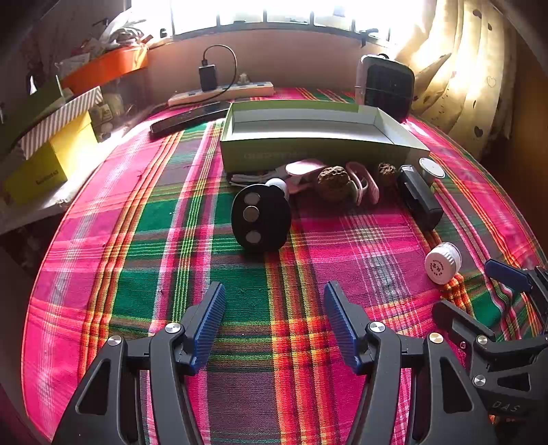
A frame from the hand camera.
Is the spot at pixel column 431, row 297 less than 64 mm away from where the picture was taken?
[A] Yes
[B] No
[B] No

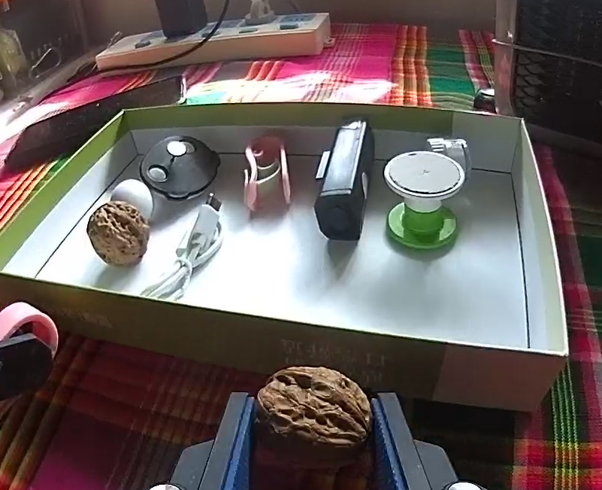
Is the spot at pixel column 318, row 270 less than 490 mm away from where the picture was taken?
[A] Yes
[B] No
[A] Yes

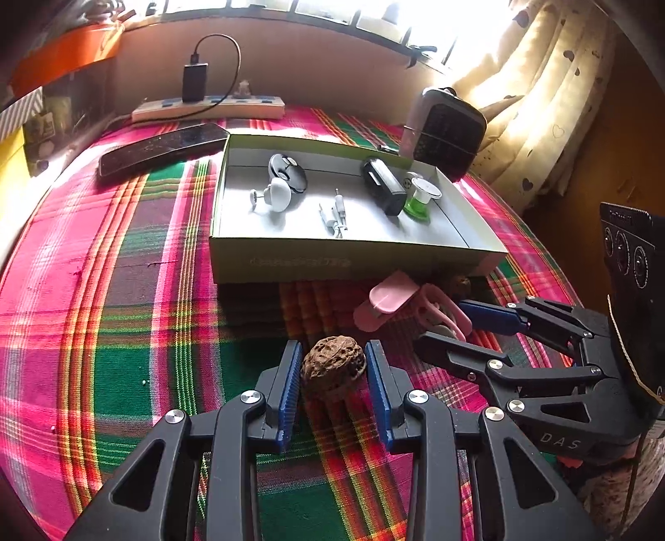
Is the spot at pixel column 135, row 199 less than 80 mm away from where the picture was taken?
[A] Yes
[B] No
[B] No

